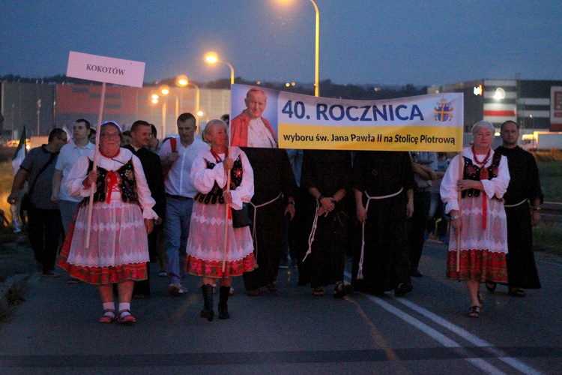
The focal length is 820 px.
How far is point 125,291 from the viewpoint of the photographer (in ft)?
26.5

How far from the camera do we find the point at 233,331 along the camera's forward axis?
761 centimetres

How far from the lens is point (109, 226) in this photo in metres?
7.90

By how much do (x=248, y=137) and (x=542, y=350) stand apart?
154 inches

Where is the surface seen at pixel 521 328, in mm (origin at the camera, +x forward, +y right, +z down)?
(7770, 2265, 1325)

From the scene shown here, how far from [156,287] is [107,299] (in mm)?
2626

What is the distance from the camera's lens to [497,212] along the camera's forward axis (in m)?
8.59

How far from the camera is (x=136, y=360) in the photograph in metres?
6.45

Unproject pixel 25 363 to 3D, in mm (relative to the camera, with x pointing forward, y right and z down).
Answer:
(6363, -1970, 1357)

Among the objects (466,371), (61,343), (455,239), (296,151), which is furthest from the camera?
(296,151)

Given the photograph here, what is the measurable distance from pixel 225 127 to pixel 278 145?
59.8 inches

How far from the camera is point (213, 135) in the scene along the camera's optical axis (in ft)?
26.3

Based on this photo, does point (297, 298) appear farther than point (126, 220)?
Yes

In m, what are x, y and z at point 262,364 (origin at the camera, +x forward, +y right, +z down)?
(6.27, -0.14, 1.35)

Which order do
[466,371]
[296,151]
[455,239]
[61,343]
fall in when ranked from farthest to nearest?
[296,151] → [455,239] → [61,343] → [466,371]

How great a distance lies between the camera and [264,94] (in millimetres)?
9398

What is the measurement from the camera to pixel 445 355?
6516 millimetres

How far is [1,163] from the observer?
45.0m

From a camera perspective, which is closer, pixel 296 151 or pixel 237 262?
pixel 237 262

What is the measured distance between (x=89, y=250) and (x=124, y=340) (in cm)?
110

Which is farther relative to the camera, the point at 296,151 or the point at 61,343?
the point at 296,151

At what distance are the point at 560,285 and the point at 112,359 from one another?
6.69m

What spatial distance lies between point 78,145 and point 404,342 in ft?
19.0
